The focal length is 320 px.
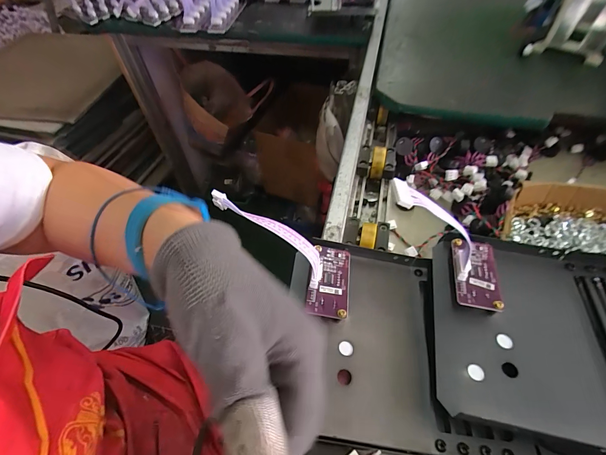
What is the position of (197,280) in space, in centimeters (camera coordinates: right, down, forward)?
(-5.0, 2.5, 15.1)

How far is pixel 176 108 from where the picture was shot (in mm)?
1010

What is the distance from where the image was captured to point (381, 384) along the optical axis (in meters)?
0.232

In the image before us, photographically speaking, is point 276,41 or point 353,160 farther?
point 276,41

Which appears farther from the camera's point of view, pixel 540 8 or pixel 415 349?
pixel 540 8

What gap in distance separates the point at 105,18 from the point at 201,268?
93.2 centimetres

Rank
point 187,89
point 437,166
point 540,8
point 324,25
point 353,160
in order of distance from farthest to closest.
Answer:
point 187,89 > point 324,25 > point 540,8 > point 437,166 > point 353,160

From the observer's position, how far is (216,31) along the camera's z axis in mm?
721

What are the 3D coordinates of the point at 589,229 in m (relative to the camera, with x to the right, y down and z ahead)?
(0.359, 0.003, 0.401)

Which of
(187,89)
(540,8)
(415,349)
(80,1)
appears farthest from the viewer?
(187,89)

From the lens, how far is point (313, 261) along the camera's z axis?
24.6 centimetres

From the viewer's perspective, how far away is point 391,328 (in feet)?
0.864

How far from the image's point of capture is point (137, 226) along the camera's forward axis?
0.205 m

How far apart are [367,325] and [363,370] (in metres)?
0.037

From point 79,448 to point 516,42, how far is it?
794mm

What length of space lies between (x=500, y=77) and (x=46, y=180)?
701mm

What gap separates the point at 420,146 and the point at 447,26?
0.385 metres

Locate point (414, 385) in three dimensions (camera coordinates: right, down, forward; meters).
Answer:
(0.083, 0.117, 0.236)

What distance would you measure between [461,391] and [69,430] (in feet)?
0.869

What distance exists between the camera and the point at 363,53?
65.9 centimetres

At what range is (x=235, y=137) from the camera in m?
1.176

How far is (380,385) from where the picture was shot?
23.2 cm
